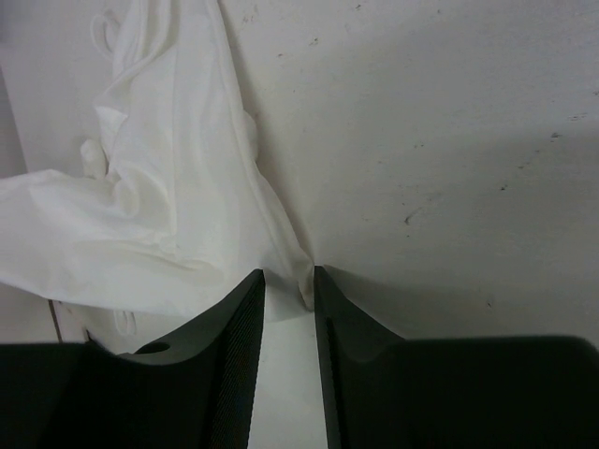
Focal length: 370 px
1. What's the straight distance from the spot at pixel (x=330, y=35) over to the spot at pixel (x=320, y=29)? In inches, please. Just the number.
0.2
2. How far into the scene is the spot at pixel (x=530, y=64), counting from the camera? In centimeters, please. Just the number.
8.5
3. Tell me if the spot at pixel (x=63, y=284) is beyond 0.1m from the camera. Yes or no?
Yes
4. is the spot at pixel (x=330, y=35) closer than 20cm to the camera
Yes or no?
Yes
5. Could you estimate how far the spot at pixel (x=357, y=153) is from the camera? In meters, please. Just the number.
0.125
